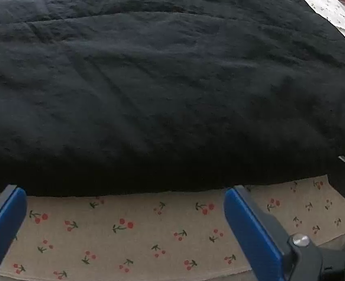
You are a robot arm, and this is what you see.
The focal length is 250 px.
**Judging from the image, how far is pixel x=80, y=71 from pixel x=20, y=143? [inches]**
3.2 in

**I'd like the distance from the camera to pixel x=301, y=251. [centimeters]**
7.8 cm

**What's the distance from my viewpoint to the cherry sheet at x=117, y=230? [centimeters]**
21.6 cm

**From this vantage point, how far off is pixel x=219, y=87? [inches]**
8.9 in

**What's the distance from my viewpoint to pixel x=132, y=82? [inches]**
8.1 in

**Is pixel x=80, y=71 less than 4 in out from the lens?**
no

